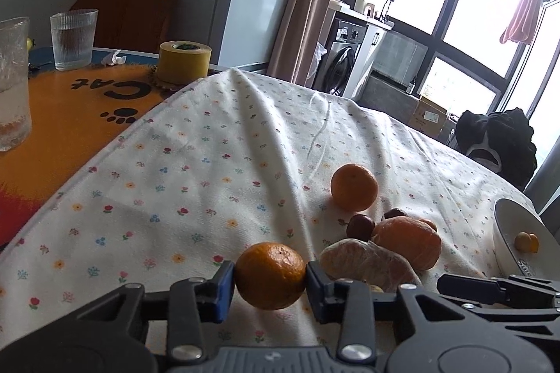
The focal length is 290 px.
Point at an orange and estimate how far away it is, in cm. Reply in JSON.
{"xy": [269, 272], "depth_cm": 12.7}
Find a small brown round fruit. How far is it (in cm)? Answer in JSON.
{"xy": [360, 226], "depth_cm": 22.0}
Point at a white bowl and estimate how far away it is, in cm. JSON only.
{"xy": [512, 219], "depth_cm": 30.2}
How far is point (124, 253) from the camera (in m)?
0.166
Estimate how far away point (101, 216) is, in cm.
17.9
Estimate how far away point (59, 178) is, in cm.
19.8
